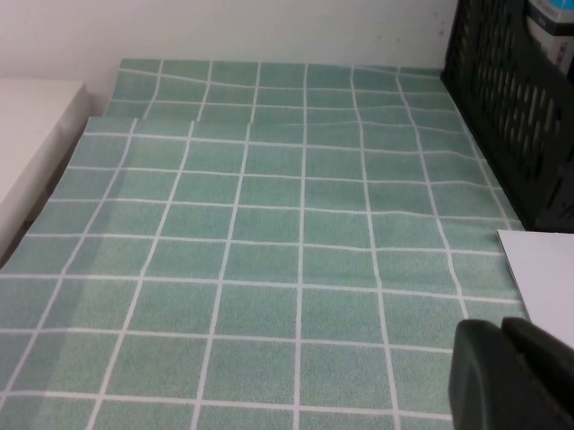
white ledge visible? True or false? true
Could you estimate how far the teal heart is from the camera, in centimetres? I can't see the teal heart here.
Give the pixel coordinates of the holder. (515, 116)
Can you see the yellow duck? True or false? false
